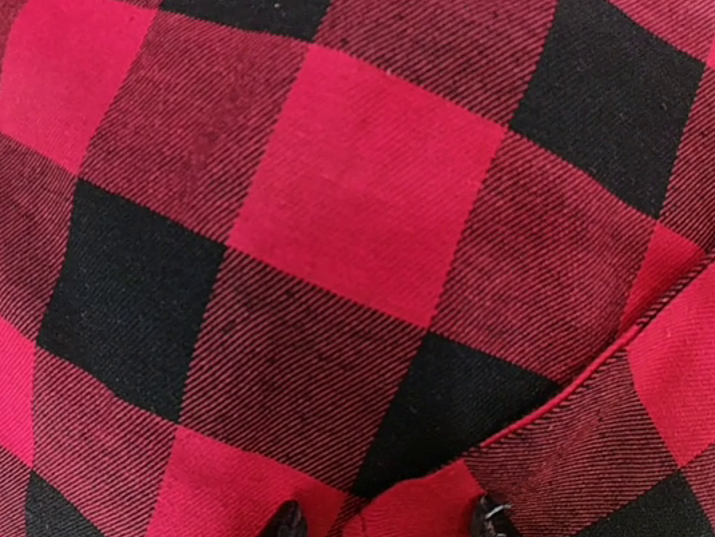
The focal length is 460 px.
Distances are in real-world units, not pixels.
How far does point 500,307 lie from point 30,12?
0.135 meters

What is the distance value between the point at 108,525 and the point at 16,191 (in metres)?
0.084

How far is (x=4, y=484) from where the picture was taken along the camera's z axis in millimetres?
92

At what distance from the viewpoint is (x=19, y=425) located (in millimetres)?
91

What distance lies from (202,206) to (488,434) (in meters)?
0.074

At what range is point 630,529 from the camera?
82mm

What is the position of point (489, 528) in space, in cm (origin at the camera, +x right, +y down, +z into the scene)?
(2.4, 4.9, 7.4)

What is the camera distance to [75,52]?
86 millimetres

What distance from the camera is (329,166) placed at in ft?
0.277

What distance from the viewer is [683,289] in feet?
0.262

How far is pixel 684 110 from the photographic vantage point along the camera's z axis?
0.260 feet

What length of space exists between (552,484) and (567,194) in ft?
0.205

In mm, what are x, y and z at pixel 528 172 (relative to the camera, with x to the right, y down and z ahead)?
(32, -18, 82)

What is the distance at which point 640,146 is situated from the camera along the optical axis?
0.081m

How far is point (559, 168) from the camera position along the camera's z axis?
0.081 m

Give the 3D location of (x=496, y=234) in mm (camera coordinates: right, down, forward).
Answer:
(26, -7, 83)

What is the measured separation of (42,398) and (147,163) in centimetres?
6.2

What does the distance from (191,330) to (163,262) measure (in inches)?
0.59
